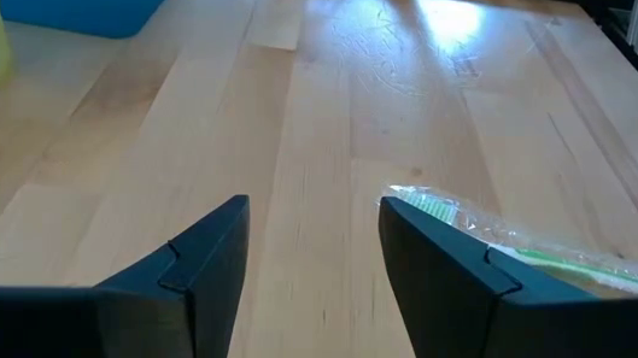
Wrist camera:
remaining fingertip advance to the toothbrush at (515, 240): 3.8in.
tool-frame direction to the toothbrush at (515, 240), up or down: Down.
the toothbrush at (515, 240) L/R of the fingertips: Right.
